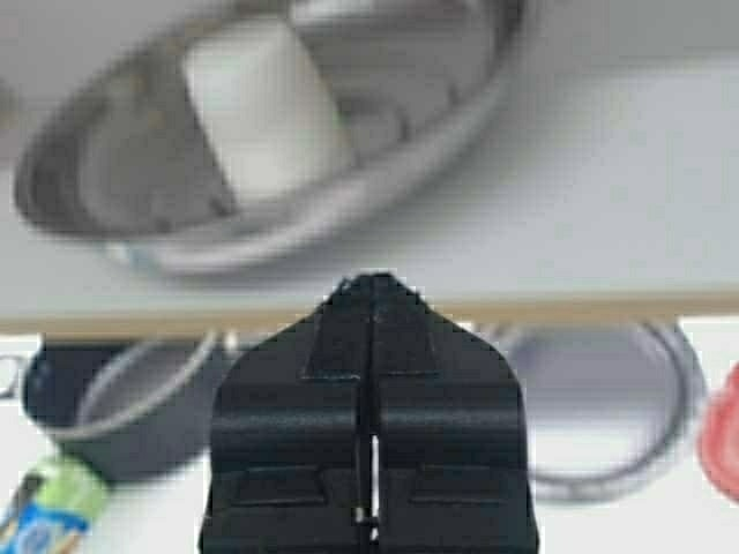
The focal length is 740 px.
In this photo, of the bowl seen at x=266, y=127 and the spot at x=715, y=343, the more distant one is the spot at x=715, y=343.
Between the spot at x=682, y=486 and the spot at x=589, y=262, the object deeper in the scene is the spot at x=682, y=486.
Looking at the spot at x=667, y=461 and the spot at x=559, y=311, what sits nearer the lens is the spot at x=559, y=311.
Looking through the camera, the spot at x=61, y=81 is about 0.659 metres away.
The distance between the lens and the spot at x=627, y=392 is 0.631 metres.
